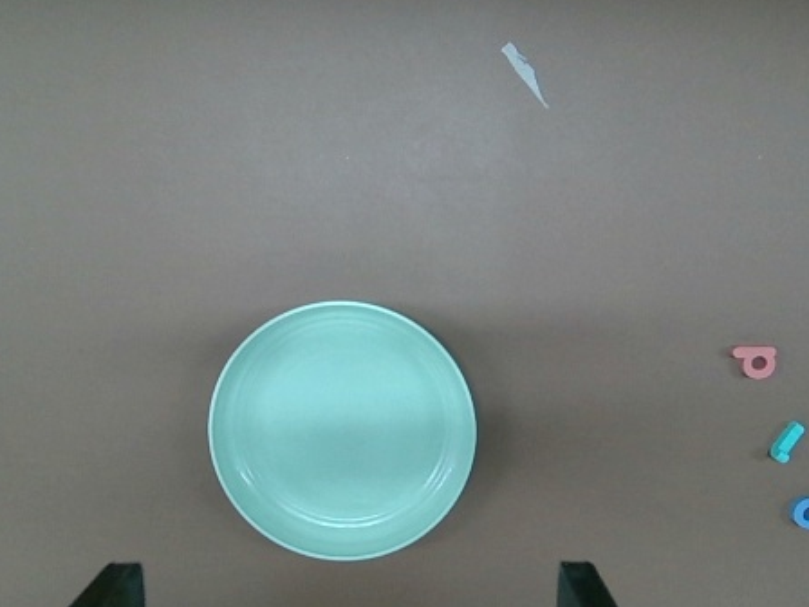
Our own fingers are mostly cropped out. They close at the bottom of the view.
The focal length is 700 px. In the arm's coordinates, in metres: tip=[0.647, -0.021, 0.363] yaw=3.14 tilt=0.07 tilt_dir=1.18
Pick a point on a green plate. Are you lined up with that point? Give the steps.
Green plate: at (342, 430)
Going straight down, the gripper lands at: (395, 325)
Gap right in the picture ≈ -0.044 m
Gap up in the picture ≈ -0.084 m
Picture right, in the arm's axes = (cos(yaw), sin(yaw)) = (cos(3.14), sin(3.14)) = (-1.000, 0.002)
Picture up, in the arm's axes = (-sin(yaw), cos(yaw)) = (-0.002, -1.000)
Move = gap right × picture right + gap up × picture up = -0.044 × (-1.000, 0.002) + (-0.084) × (-0.002, -1.000) = (0.044, 0.084) m
New position = tip + move = (0.647, -0.021) + (0.044, 0.084) = (0.691, 0.063) m
Distance to move = √(0.044² + 0.084²) = 0.095 m
Lined up (within 0.02 m)? 0.095 ≥ 0.02, so no
